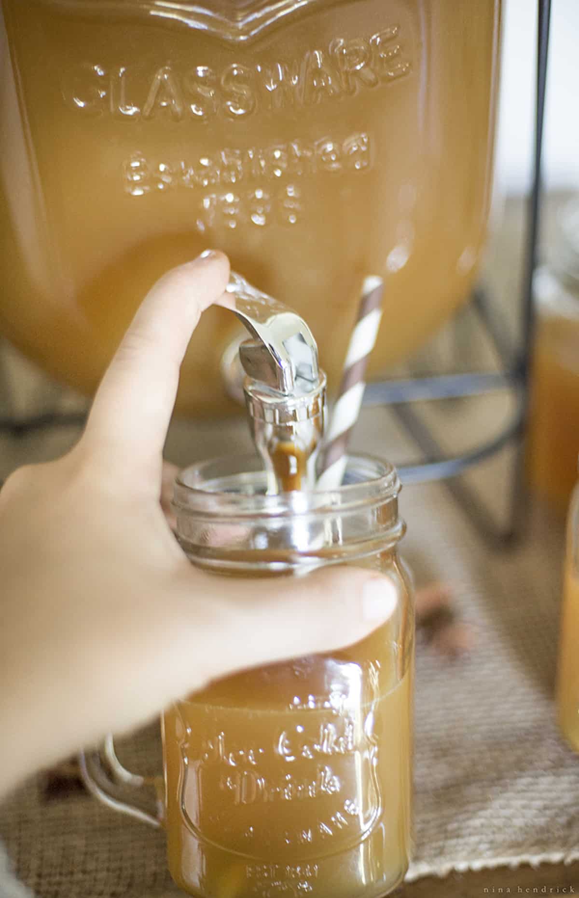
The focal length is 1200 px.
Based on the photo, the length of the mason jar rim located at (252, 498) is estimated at seven centimetres.
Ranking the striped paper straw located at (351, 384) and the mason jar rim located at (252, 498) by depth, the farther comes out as the striped paper straw.
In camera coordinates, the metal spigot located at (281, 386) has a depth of thirty-seven centimetres.
